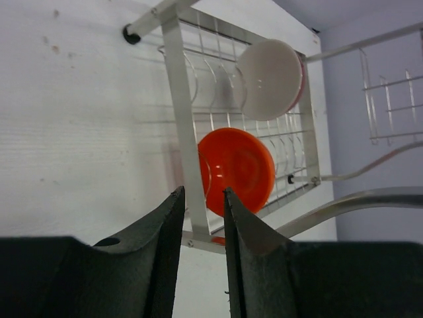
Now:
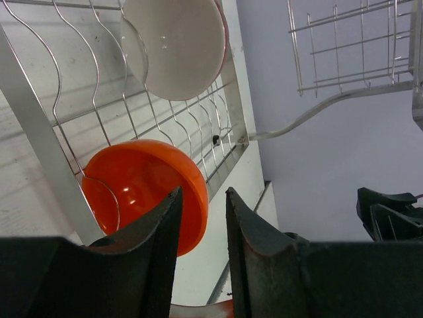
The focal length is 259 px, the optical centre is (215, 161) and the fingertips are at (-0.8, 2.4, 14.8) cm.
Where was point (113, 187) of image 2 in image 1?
[210, 162]
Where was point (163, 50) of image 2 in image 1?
[258, 88]
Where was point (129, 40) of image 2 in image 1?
[236, 79]
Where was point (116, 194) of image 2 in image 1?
[211, 168]
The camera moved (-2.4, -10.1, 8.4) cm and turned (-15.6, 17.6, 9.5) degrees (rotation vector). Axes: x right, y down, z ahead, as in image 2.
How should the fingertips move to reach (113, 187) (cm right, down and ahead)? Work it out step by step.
Same point in image 1: (210, 162)
Lens distortion: small
Without the rotation = (210, 162) rotated by (15.6, -17.6, -9.5) degrees = (119, 96)
Shift in y = 96 − 187 = -91 px
Pixels from centre = 96 − 161 = -65 px
Depth = (focal length × move down − pixels from centre × move ahead) / shift = (259 × (-10.1) − (-65) × 8.4) / (-91) = (-2615.9 − (-546)) / (-91) = -2069.9 / (-91) = 22.7 cm
Right of the camera = (x − centre x) × depth / focal length = (113 − 215) × 22.7 / 259 = -8.9 cm
Down from the camera = (y − centre y) × depth / focal length = (187 − 161) × 22.7 / 259 = 2.3 cm
From the fingertips = (right, down, depth) − fingertips = (-8.9, 2.3, 22.7) − (-0.8, 2.4, 14.8) = (-8.1, -0.1, 7.9) cm
Is that point where the fingertips would close? no
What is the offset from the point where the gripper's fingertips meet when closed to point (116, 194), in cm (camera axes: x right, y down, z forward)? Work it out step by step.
Same point in image 1: (211, 168)
Lens distortion: small
Without the rotation = (211, 168) rotated by (15.6, -17.6, -9.5) degrees = (122, 102)
Shift in y = 102 − 194 = -92 px
Pixels from centre = 102 − 161 = -59 px
Depth = (focal length × move down − pixels from centre × move ahead) / shift = (259 × (-10.1) − (-59) × 8.4) / (-92) = (-2615.9 − (-495.6)) / (-92) = -2120.3 / (-92) = 23.0 cm
Right of the camera = (x − centre x) × depth / focal length = (116 − 215) × 23.0 / 259 = -8.8 cm
Down from the camera = (y − centre y) × depth / focal length = (194 − 161) × 23.0 / 259 = 2.9 cm
From the fingertips = (right, down, depth) − fingertips = (-8.8, 2.9, 23.0) − (-0.8, 2.4, 14.8) = (-8.0, 0.5, 8.2) cm
Is that point where the fingertips would close? no
